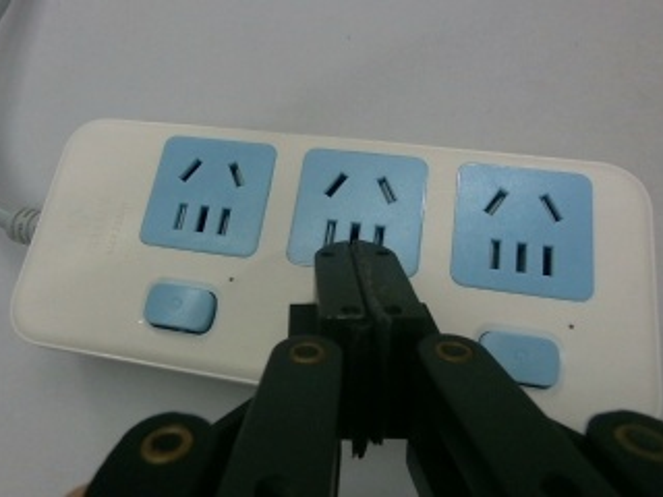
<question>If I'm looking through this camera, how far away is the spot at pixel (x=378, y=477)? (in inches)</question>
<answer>The spot at pixel (x=378, y=477) lies at roughly 4.8 inches from the camera.</answer>
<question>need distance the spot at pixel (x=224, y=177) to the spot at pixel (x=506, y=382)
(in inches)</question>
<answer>The distance from the spot at pixel (x=224, y=177) to the spot at pixel (x=506, y=382) is 3.6 inches.</answer>
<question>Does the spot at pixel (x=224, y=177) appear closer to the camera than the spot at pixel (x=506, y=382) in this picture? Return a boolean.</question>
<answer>false</answer>
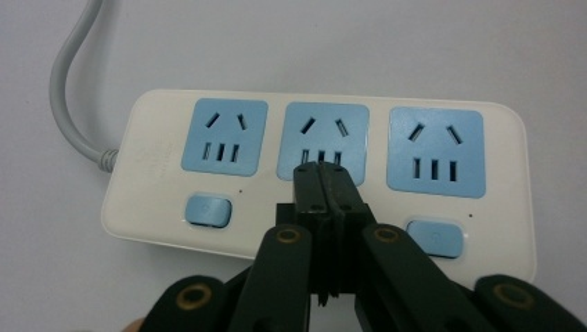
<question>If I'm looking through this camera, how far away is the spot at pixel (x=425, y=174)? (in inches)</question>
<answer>The spot at pixel (x=425, y=174) lies at roughly 4.5 inches from the camera.</answer>
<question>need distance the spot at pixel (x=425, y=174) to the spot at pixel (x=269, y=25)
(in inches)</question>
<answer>The distance from the spot at pixel (x=425, y=174) to the spot at pixel (x=269, y=25) is 5.1 inches.</answer>
